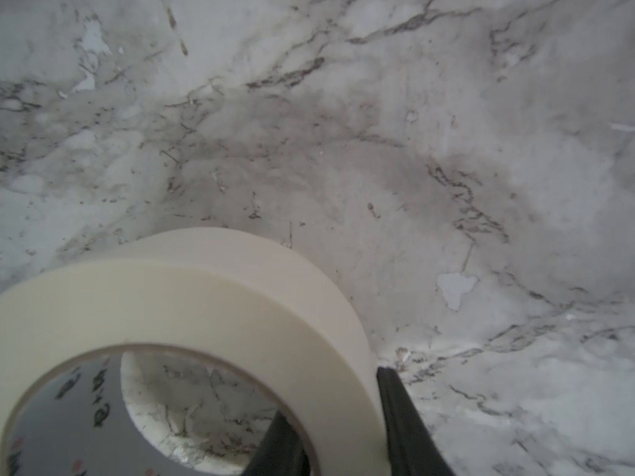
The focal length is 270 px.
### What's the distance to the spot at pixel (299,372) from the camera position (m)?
0.061 metres

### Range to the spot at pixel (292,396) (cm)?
6.2 centimetres

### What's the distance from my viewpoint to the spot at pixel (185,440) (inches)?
5.0 inches

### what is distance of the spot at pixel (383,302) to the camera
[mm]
106 millimetres

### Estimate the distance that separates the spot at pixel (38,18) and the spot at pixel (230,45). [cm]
7.2 centimetres

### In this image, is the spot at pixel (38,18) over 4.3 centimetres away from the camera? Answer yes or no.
yes

